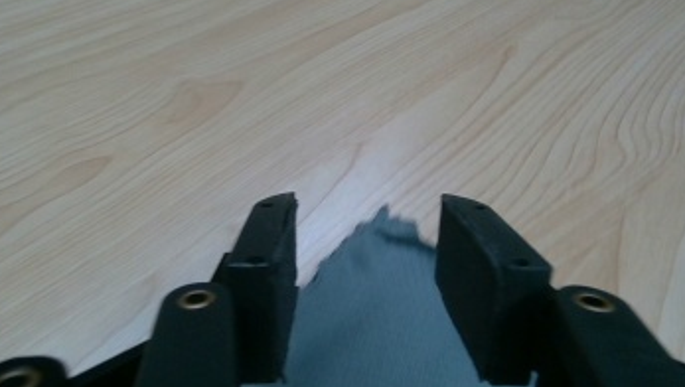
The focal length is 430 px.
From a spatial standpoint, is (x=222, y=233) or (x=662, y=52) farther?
(x=662, y=52)

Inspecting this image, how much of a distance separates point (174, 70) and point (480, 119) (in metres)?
0.14

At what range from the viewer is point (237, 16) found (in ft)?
0.74

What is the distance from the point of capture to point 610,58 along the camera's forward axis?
24.1 centimetres

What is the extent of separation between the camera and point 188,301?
0.07 m

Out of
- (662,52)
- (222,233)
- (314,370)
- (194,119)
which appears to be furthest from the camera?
(662,52)

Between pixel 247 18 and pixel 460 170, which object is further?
pixel 247 18

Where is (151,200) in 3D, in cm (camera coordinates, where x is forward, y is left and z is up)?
(15.9, 7.3, -0.3)

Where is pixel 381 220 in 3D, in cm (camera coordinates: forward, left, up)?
(16.6, -1.5, -1.0)

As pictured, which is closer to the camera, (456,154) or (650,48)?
(456,154)

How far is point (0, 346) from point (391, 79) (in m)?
0.19

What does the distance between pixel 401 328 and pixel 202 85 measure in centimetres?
13.7

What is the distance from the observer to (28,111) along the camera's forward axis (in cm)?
17.5

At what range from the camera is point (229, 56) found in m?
0.21

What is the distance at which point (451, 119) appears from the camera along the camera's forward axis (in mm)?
201

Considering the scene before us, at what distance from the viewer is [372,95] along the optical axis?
0.20 metres

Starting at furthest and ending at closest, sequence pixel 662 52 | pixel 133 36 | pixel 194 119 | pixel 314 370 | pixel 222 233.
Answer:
pixel 662 52, pixel 133 36, pixel 194 119, pixel 222 233, pixel 314 370

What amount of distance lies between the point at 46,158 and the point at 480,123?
18.6cm

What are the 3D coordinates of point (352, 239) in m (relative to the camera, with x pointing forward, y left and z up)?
(0.160, -0.003, -0.017)

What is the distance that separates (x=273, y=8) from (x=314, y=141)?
0.10 meters

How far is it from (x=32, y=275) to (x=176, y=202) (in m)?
0.05

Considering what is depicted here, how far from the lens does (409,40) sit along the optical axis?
0.758ft

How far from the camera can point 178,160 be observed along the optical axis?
171 mm
